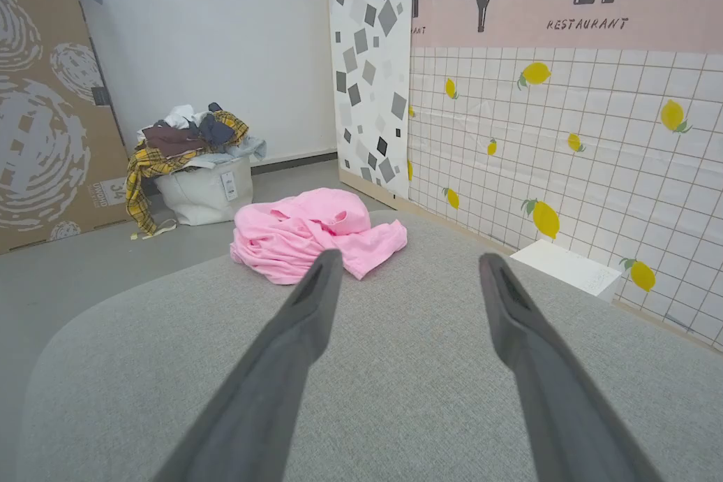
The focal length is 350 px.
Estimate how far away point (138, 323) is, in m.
0.360
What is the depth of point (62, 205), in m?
1.243
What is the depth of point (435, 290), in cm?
38.4
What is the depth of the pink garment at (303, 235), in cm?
44.4
